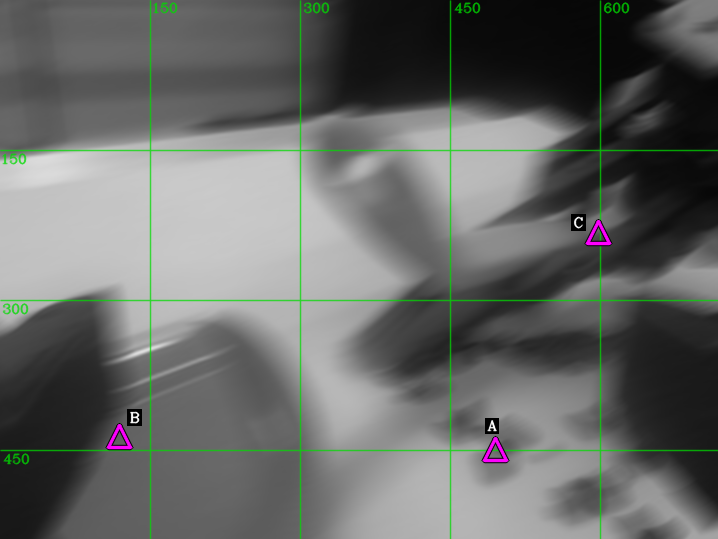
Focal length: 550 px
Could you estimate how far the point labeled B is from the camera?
202 millimeters from the camera.
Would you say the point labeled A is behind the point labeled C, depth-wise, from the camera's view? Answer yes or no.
No.
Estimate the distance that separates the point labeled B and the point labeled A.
Approximately 153 millimeters.
